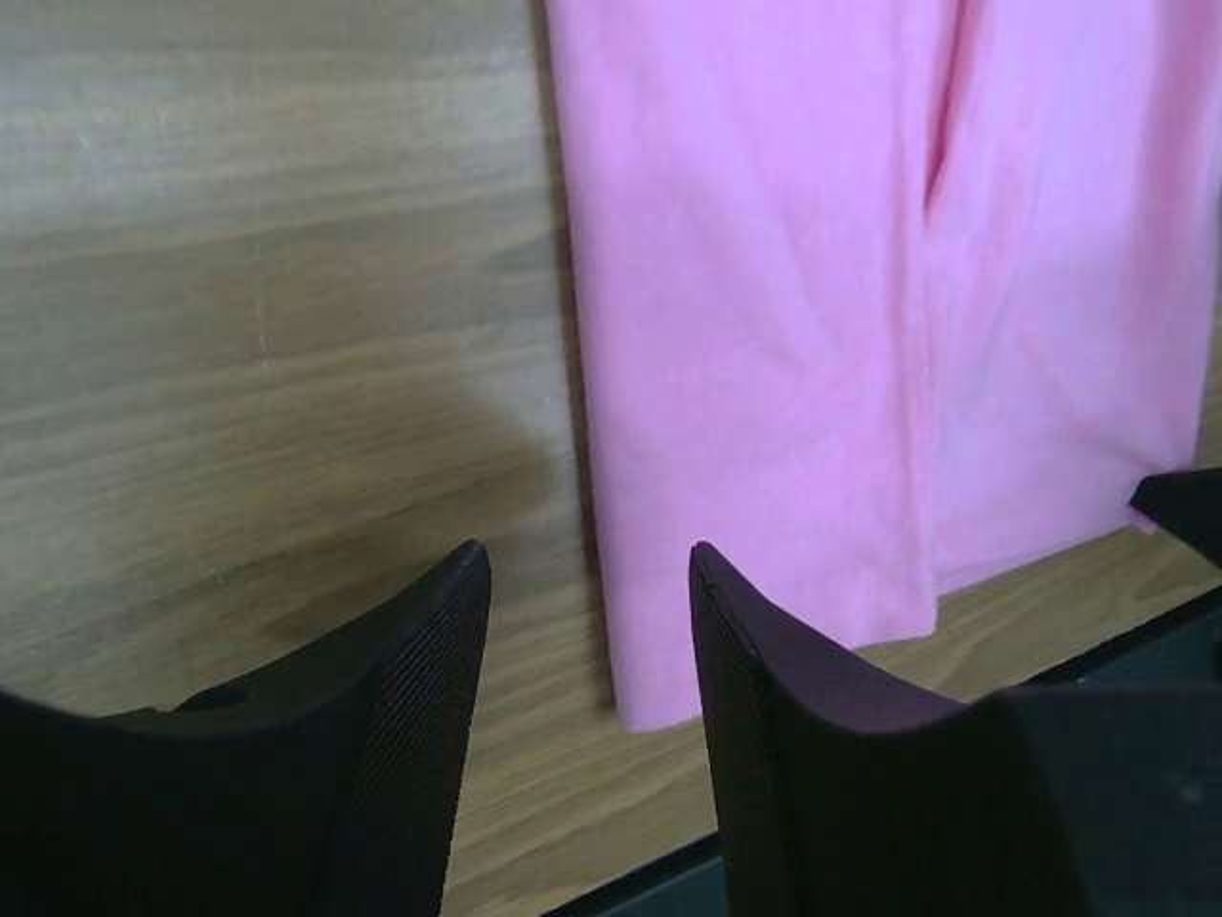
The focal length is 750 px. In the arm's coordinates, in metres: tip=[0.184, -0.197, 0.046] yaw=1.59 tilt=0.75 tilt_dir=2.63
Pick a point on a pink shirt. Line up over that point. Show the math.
Pink shirt: pixel (802, 344)
Where the gripper would land: (528, 515)
Offset right in the image ≈ 0.076 m
Offset up in the image ≈ 0.038 m
Image right, in the arm's axes = (cos(yaw), sin(yaw)) = (cos(1.59), sin(1.59)) = (-0.019, 1.000)
Image up, in the arm's axes = (-sin(yaw), cos(yaw)) = (-1.000, -0.019)
Move = offset right × image right + offset up × image up = 0.076 × (-0.019, 1.000) + 0.038 × (-1.000, -0.019) = (-0.039, 0.075) m
New position = tip + move = (0.184, -0.197) + (-0.039, 0.075) = (0.145, -0.122) m
Distance to move = √((-0.039)² + 0.075²) = 0.085 m
Lined up before the move (within 0.02 m)? 0.085 ≥ 0.02, so no
